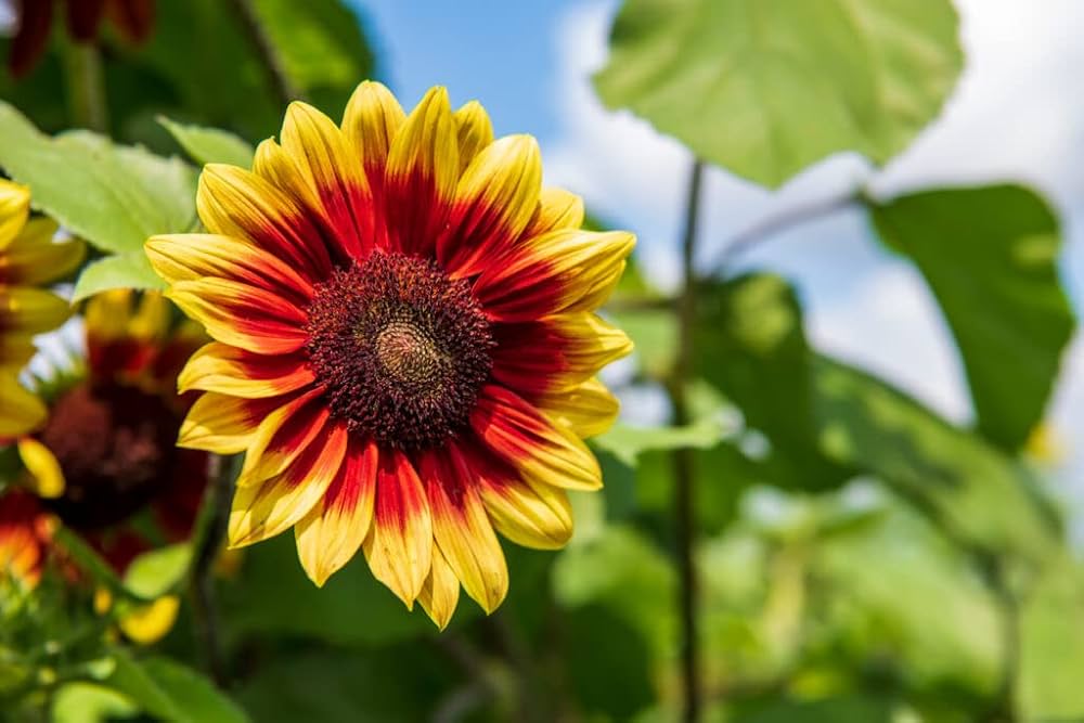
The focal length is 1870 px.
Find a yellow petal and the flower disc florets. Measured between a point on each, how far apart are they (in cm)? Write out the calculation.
Yellow petal: pixel (421, 175), depth ≈ 47.0 cm
Flower disc florets: pixel (399, 349), depth ≈ 49.3 cm
Difference in the image plane ≈ 4.4 cm
Depth difference = 49.3 - 47.0 = 2.3 cm
Distance = √(difference in the image plane² + depth difference²) = √(4.4² + 2.3²) = 5.0 cm
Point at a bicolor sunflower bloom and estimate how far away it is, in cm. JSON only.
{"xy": [398, 343], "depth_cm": 49.3}
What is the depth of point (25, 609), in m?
0.522
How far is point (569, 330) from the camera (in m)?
0.481
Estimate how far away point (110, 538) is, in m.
0.618
